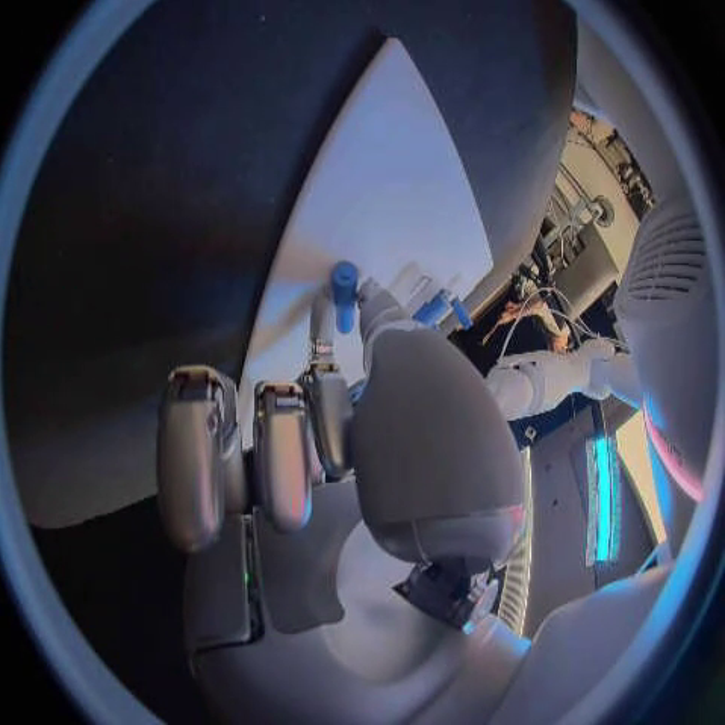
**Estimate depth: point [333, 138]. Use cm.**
5.7 cm or so.

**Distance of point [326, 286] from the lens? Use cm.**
Somewhere near 11.9 cm.

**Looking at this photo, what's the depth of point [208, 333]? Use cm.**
That's 9.4 cm.

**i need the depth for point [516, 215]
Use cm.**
It's 20.2 cm away.

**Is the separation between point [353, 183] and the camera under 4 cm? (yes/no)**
No.

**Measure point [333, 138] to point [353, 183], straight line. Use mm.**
Close to 21 mm.

